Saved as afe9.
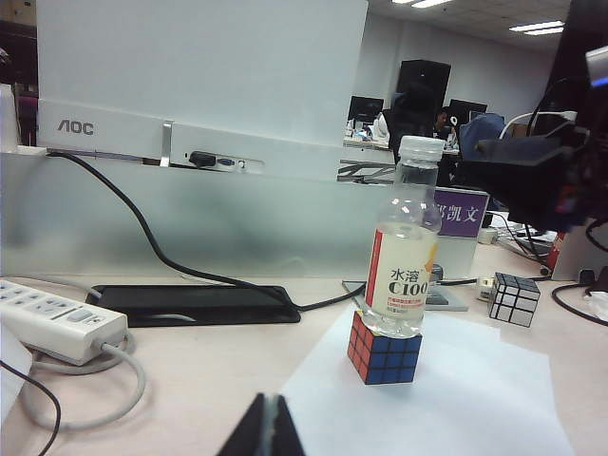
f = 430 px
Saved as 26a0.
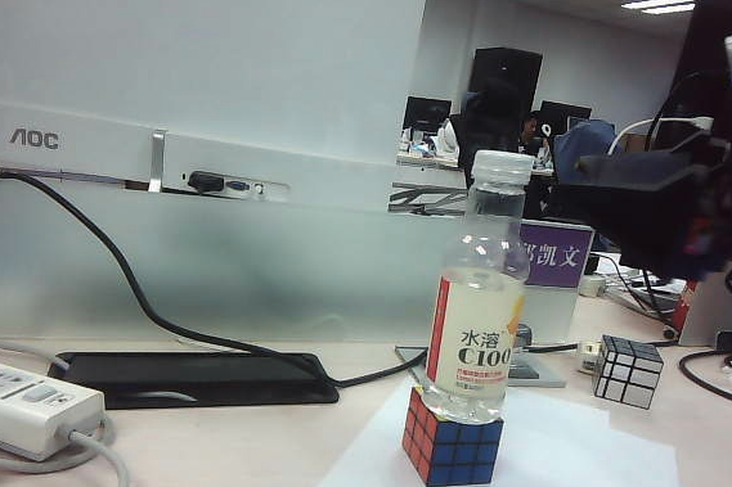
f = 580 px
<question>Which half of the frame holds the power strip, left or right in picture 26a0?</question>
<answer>left</answer>
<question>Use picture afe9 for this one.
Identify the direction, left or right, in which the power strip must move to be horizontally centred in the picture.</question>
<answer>right</answer>
